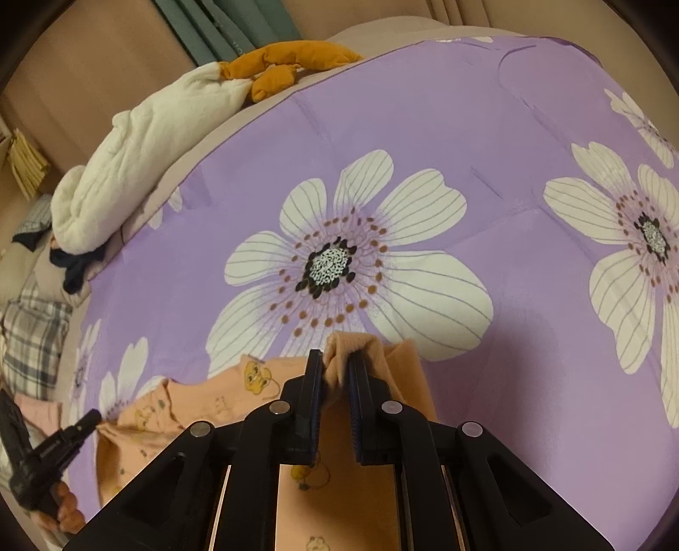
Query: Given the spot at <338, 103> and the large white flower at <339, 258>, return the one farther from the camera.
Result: spot at <338, 103>
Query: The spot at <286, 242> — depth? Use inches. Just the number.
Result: 9.2
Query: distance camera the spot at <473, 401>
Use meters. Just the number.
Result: 0.114
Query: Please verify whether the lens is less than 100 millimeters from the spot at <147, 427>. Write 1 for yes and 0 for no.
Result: 0
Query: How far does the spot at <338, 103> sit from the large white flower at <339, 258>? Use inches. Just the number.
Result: 9.0
